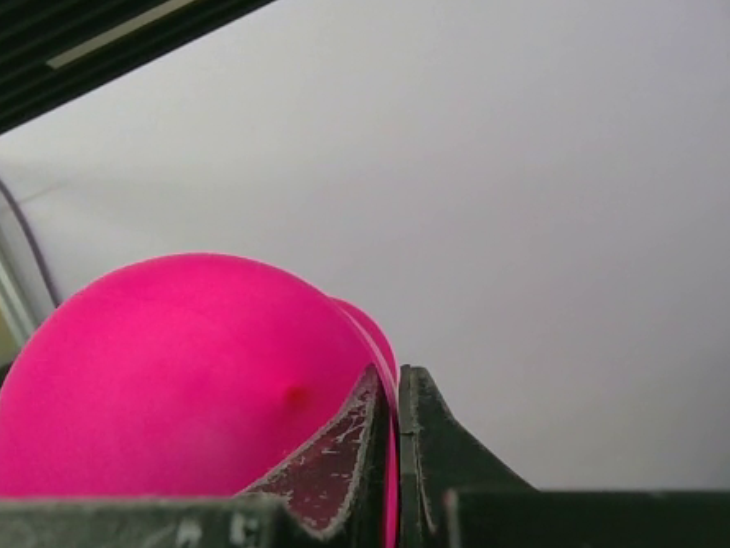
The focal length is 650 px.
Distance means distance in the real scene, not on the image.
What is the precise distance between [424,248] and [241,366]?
68.4 cm

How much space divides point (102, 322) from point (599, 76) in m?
0.771

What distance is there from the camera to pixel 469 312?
2.701 feet

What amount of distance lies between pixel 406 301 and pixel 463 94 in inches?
10.73

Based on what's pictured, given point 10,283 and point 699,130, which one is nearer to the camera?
point 699,130

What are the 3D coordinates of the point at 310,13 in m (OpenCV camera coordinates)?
(-0.067, -0.330, 0.830)

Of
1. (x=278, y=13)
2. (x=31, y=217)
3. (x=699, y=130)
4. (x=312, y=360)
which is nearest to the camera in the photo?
(x=312, y=360)

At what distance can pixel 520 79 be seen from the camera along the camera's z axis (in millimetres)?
800

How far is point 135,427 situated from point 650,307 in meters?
0.769

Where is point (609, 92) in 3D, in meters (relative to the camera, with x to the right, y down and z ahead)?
(0.307, -0.228, 0.786)

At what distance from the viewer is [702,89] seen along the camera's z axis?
0.771m

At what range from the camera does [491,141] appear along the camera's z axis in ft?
2.652

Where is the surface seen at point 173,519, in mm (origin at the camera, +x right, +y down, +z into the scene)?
(-10, 13, 34)

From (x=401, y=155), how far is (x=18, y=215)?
51.6 cm

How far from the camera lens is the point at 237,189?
853 millimetres

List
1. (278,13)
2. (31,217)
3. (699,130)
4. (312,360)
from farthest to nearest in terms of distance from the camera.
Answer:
(31,217), (278,13), (699,130), (312,360)

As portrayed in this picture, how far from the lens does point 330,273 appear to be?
0.844 m

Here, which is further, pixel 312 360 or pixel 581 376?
pixel 581 376

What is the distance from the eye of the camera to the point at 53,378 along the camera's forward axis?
14.9 centimetres

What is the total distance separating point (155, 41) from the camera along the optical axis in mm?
3172

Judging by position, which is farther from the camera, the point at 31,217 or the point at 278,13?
the point at 31,217

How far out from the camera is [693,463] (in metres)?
0.797

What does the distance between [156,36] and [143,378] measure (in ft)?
10.953
